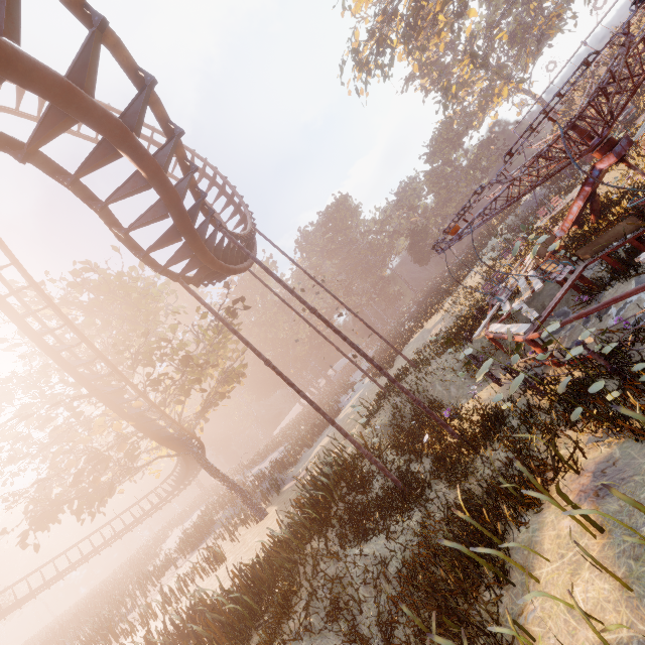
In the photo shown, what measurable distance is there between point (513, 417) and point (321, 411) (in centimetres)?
498

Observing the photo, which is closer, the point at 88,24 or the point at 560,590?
the point at 560,590

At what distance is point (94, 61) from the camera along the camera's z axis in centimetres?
434

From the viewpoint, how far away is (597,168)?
9617 millimetres

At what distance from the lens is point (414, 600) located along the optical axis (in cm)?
607

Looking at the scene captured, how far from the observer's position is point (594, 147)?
901 cm

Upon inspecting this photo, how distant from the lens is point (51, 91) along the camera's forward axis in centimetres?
378

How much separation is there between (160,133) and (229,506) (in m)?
30.5

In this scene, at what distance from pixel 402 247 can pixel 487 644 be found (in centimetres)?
7311

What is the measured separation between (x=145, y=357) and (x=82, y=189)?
11.8 m

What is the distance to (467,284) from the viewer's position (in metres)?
24.3

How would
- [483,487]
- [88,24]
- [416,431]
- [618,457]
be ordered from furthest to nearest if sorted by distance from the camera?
[416,431]
[483,487]
[618,457]
[88,24]

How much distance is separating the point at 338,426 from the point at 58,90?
8.79 metres

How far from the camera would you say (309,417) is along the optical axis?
46406 mm

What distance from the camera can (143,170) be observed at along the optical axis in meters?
5.54

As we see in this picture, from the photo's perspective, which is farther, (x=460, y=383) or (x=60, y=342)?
(x=60, y=342)

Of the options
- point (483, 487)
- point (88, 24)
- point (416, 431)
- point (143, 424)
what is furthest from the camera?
point (143, 424)

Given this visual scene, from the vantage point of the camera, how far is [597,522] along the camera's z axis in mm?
4297

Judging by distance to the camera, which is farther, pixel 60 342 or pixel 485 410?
pixel 60 342

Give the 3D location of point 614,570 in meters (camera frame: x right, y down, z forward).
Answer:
(3.42, 2.91, 3.78)

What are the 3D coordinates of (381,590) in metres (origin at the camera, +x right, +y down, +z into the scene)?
(1.22, 5.56, 6.70)

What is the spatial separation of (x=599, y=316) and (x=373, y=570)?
8.05m

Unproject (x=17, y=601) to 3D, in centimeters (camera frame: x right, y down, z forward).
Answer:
(-2433, 2224, 2573)
